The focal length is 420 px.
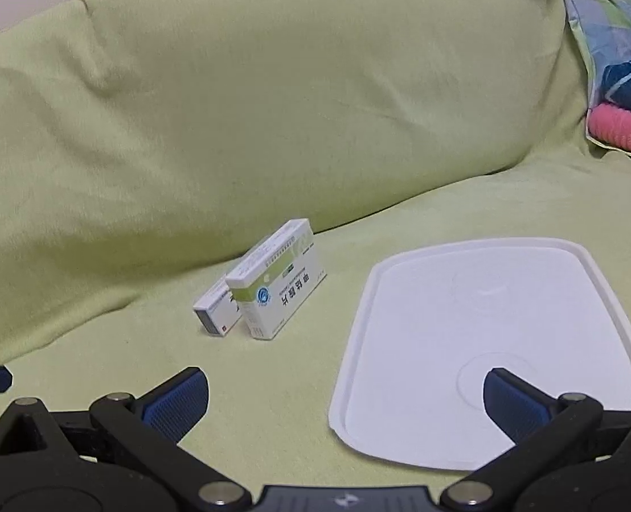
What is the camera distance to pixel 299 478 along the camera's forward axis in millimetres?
248

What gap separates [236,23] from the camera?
0.52 meters

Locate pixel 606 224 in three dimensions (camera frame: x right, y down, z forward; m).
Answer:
(0.361, -0.042, 0.440)

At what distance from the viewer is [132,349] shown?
1.516ft

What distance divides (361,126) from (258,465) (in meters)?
0.50

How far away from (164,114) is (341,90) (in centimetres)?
25.7

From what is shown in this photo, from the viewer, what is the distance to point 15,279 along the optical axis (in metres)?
0.47

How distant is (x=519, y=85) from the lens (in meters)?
0.72

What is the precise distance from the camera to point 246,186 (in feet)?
1.95

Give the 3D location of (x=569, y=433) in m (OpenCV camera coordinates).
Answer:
(0.049, 0.034, 0.066)

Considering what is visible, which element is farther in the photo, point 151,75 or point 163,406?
point 151,75

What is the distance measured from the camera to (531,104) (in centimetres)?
75.6

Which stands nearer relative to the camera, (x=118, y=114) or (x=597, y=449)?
(x=597, y=449)

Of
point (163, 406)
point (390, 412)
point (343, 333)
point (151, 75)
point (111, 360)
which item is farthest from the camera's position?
point (151, 75)

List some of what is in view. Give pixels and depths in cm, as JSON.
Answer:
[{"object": "larger medicine box", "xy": [279, 288], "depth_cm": 42.0}, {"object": "light green cover", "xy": [253, 120], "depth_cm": 56.7}, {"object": "smaller white box", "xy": [214, 311], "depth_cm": 43.5}]

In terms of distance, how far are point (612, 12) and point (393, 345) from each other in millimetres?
1079

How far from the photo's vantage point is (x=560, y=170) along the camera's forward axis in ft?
2.27

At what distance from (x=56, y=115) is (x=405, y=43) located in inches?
21.06
